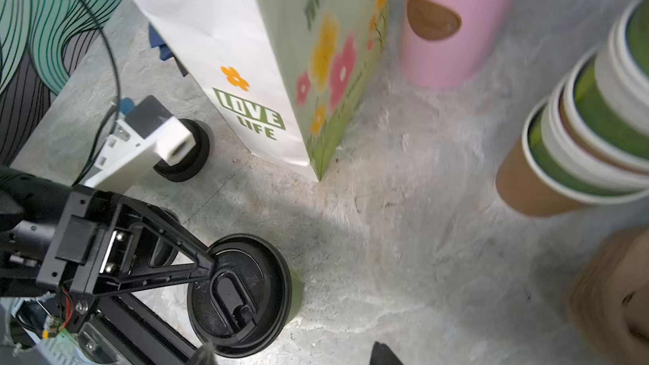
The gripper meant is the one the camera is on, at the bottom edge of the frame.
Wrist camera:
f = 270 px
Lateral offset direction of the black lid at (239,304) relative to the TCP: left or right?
left
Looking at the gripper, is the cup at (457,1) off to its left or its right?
right
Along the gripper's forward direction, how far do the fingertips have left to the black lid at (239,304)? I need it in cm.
9
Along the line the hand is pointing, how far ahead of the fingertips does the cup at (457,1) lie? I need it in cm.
23
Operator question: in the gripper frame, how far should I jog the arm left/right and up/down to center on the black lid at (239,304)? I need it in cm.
4 left and 6 down
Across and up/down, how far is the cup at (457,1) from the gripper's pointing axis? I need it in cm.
15 right and 13 up
